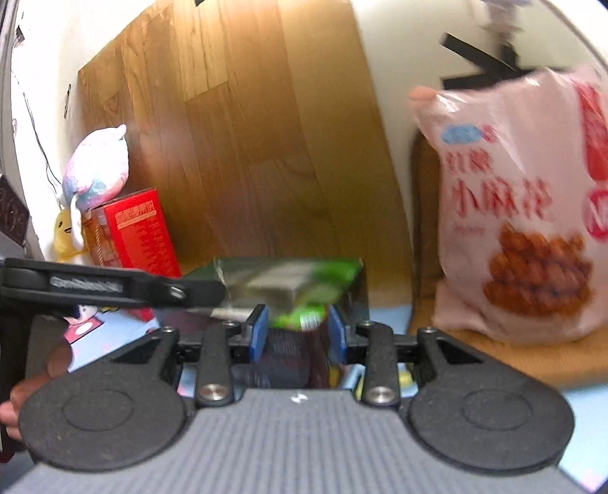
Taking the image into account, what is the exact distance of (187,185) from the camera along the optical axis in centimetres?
41.9

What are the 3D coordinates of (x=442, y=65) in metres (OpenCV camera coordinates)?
(0.159, -0.195, 0.233)

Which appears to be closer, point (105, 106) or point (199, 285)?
point (199, 285)

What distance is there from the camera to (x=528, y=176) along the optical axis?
167mm

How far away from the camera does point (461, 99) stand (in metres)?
0.208

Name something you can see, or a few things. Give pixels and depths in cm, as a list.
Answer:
- big pink snack bag (524,212): 17.2 cm
- plush toy (97,171): 37.4 cm
- red box (140,231): 39.1 cm

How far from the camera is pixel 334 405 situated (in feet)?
0.167

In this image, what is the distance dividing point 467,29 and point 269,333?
0.363 meters

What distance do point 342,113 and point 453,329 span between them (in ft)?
0.818

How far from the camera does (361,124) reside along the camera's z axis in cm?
27.4

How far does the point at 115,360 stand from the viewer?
0.205 ft

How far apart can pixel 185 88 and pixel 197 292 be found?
33.9 cm

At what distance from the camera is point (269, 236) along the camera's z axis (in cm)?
39.4

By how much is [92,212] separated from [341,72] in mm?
413

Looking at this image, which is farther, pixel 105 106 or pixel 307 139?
pixel 105 106

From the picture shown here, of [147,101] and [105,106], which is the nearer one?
[147,101]

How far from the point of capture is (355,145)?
289mm

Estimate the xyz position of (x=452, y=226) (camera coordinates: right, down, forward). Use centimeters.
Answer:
(14.2, -1.6, 23.1)
